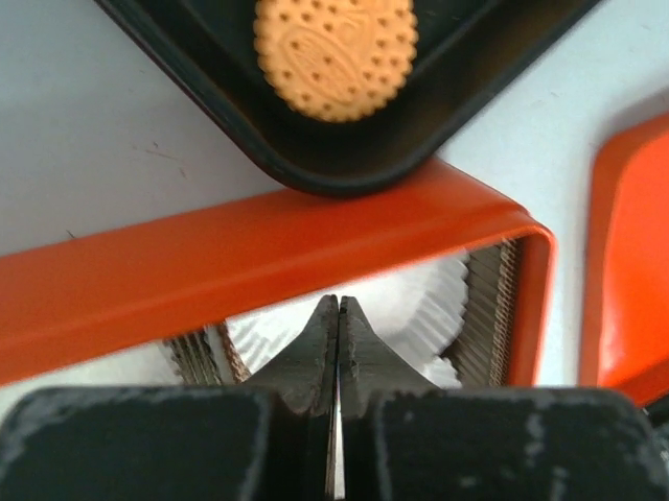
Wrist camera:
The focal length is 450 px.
point column 418, row 156 camera depth: 0.139 meters
camera-nearest of point column 113, row 292 and point column 596, row 223: Point column 113, row 292
point column 496, row 78 depth value: 0.135 meters
point column 362, row 259 depth estimate: 0.118 meters
camera-to-point column 95, row 125 distance: 0.129 meters
